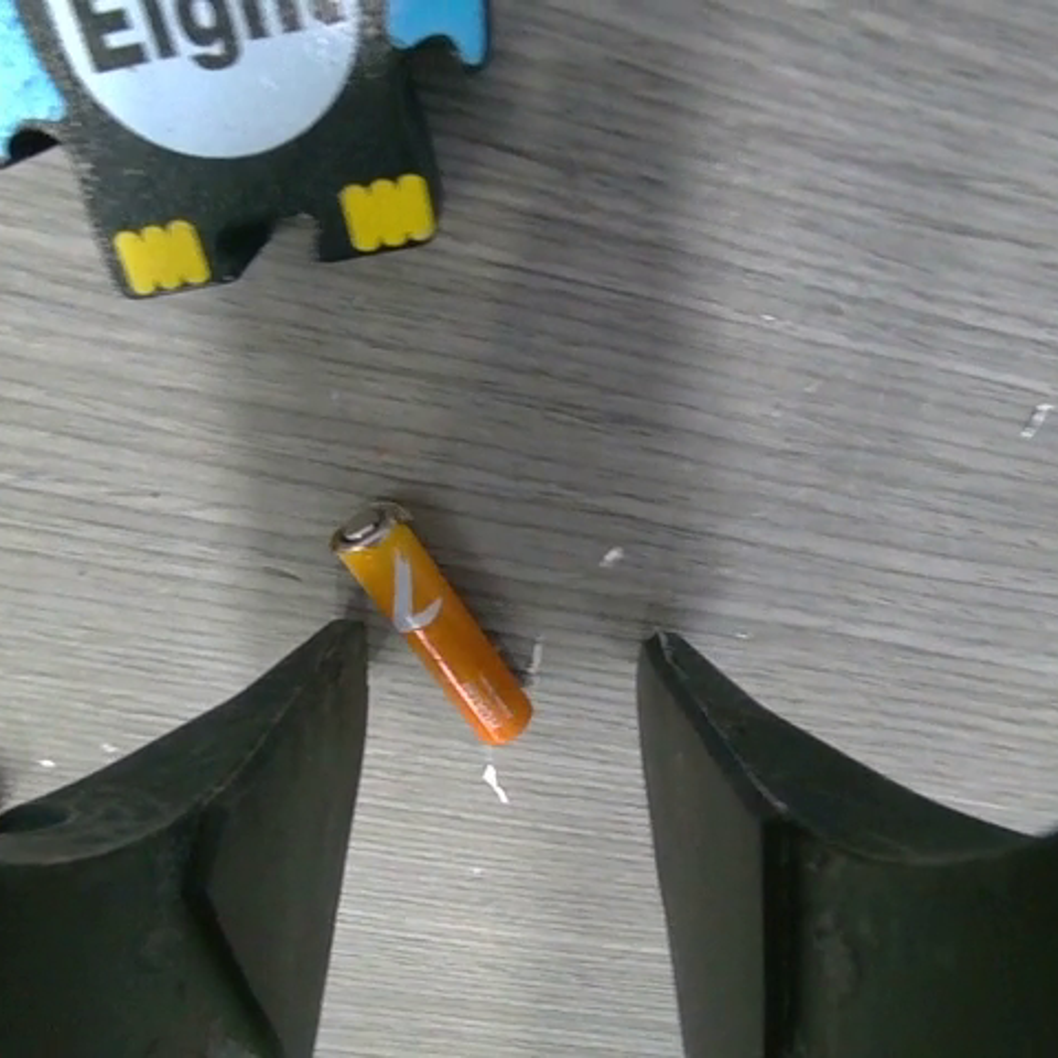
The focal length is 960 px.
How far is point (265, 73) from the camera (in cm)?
9.2
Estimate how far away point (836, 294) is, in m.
0.124
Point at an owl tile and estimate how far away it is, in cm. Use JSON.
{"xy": [219, 109], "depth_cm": 9.4}
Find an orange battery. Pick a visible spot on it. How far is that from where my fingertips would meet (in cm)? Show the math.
Where the fingertips would meet: pixel (499, 640), depth ≈ 14.9 cm
Orange battery: pixel (435, 622), depth ≈ 14.2 cm
Forward = object depth - fingertip depth = 14.2 - 14.9 = -0.7 cm
Right of the fingertips ≈ -0.9 cm
Down from the fingertips ≈ -0.3 cm
Total distance = sqrt(forward^2 + right^2 + down^2) = sqrt((-0.7)^2 + (-0.9)^2 + (-0.3)^2) = 1.2 cm
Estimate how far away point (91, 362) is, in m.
0.127
